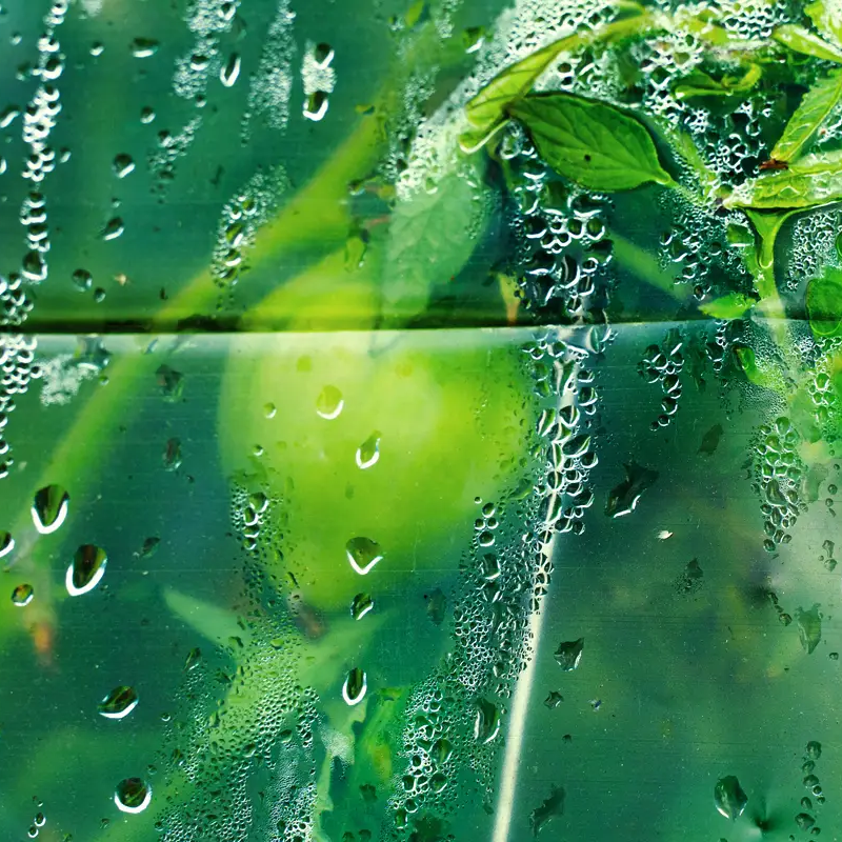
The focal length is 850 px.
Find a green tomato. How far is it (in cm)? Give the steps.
Location: (367, 437)
Opposite edges: (275, 293), (456, 568)
Size in pixels = √((456 - 275)² + (568 - 293)²) = 329 px
True size ≈ 6.1 cm
Depth = focal length × true size / size in pixels = 850 × 6.1 / 329 = 15.8 cm
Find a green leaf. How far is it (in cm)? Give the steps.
Location: (528, 74)
Opposite edges: (460, 137), (644, 13)
Size in pixels = √((644 - 460)² + (137 - 13)²) = 222 px
True size ≈ 4.1 cm
Depth = focal length × true size / size in pixels = 850 × 4.1 / 222 = 15.7 cm
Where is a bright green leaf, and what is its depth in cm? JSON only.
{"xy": [825, 179], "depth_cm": 15.7}
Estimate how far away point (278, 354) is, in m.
0.15
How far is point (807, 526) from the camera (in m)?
0.16
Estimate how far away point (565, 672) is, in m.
0.16
